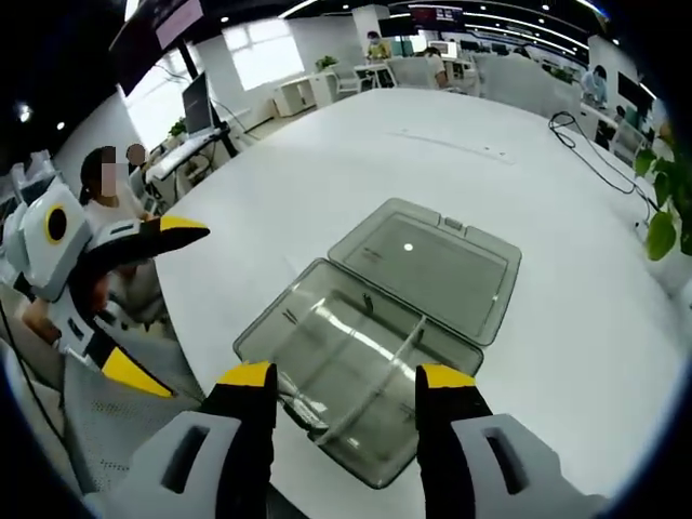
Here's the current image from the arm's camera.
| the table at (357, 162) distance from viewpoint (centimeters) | 40 |
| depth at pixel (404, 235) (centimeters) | 23 |
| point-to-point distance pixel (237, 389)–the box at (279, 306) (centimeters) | 12 |
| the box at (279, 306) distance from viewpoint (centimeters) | 19 |
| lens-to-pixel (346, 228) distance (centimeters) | 29 |
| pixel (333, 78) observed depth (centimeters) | 267 |
